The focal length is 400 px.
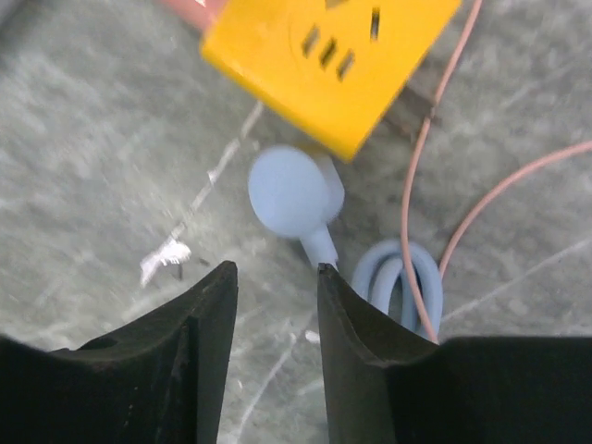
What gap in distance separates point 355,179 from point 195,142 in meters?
0.08

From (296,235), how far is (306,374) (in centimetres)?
8.7

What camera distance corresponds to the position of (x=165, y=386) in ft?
0.22

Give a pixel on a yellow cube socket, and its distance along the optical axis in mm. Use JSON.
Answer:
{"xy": [331, 55], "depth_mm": 120}

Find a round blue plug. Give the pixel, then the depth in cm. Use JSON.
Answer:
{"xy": [294, 195], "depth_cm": 15.1}

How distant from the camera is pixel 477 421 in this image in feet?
0.10

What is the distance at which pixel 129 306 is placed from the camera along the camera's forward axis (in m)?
0.20

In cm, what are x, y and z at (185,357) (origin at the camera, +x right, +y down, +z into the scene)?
(-2.2, 2.7, 7.9)

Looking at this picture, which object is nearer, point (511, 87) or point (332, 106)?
point (332, 106)

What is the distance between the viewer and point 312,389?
20.5cm

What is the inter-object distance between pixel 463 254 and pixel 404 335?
0.400 ft

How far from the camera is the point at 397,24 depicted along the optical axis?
11.7cm

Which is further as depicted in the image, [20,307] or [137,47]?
[20,307]

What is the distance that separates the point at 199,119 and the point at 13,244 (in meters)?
0.12

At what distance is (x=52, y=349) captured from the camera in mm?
218

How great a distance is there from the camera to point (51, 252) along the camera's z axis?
7.90 inches

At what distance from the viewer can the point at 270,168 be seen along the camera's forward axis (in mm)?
152

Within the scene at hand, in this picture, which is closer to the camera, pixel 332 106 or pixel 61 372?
pixel 61 372

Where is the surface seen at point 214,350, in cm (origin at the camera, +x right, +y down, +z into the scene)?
(-2.2, 3.4, 10.6)
